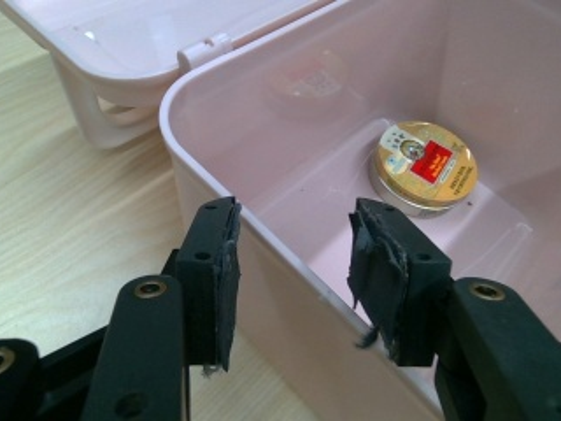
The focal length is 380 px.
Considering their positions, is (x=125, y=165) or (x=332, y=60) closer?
(x=332, y=60)

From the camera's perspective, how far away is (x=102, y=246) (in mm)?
225

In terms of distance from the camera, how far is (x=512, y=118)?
248 mm

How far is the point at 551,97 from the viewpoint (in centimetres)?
22.6

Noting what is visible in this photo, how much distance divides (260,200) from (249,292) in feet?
0.370

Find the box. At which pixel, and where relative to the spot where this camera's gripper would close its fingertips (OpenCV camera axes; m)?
(458, 128), offset (0.123, -0.066, 0.167)

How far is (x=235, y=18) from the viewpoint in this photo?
0.208 m

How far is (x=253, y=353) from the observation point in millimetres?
207

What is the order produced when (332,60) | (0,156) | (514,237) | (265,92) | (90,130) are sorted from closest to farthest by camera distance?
(265,92), (332,60), (90,130), (0,156), (514,237)

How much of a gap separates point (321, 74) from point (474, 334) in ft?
0.554

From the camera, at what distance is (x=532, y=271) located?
0.257 m

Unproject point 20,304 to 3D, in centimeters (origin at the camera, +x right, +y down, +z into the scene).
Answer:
(-14.3, 5.2, 20.1)

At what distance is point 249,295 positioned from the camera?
0.496 feet

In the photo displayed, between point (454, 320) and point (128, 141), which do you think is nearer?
point (454, 320)

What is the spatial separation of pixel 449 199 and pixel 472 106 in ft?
0.226

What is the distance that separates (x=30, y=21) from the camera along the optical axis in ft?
0.524

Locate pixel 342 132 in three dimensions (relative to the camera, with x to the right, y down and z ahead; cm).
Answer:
(4.6, -5.8, 28.3)

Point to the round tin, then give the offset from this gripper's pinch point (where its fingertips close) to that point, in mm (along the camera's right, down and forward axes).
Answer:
(423,165), offset (90, -37, 147)

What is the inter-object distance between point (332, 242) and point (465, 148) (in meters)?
0.119
